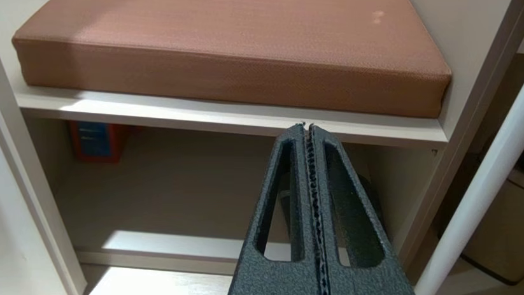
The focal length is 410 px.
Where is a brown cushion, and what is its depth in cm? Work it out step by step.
Pixel: (186, 28)
Edge pixels: (32, 16), (437, 49)
Span in the image = √((437 − 32)² + (49 − 16)²) = 406 px
Physical span ≈ 67.4 cm
Distance from the camera = focal length × physical span / span in the image = 410 × 67.4 / 406 = 68.1 cm
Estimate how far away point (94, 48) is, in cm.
63.2
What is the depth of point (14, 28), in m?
0.814
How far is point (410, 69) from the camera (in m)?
0.637
